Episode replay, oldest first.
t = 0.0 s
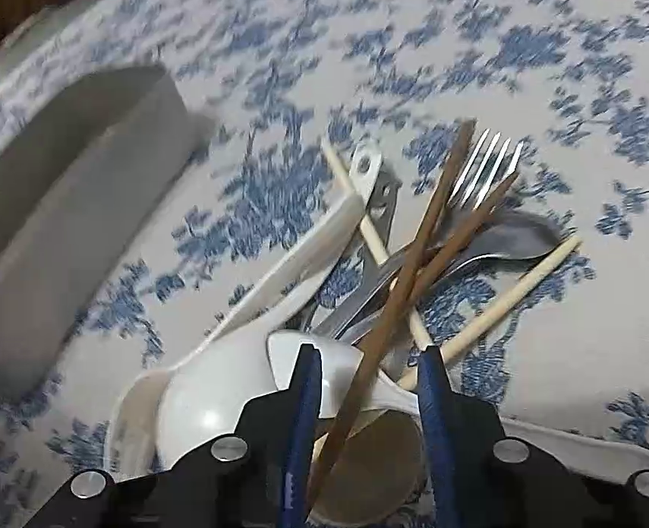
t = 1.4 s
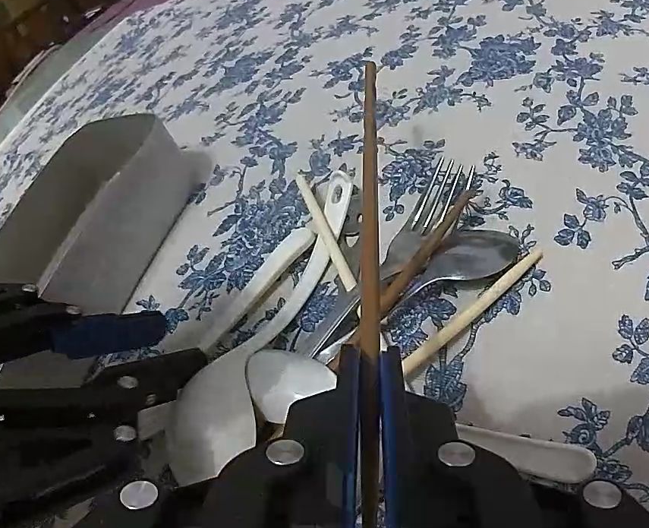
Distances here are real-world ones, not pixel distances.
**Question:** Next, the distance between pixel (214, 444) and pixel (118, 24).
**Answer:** 84.5 cm

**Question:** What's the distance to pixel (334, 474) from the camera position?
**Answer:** 7.8 cm

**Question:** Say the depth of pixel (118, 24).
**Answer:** 74.1 cm

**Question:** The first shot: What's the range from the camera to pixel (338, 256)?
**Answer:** 20.0 cm

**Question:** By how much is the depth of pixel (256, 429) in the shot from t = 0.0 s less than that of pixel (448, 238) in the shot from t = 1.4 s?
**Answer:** 11.9 cm

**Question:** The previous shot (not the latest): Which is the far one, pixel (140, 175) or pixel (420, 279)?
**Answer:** pixel (140, 175)

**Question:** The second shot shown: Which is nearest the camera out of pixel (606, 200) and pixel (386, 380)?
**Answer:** pixel (386, 380)

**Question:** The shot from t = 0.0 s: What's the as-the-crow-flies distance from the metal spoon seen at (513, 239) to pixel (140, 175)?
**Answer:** 19.2 cm

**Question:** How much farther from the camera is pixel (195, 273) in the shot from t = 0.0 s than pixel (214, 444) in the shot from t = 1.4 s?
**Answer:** 4.3 cm

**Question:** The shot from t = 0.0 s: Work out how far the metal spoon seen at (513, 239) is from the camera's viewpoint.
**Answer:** 17.8 cm

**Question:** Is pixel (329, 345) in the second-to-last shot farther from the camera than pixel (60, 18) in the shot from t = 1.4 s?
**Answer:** no

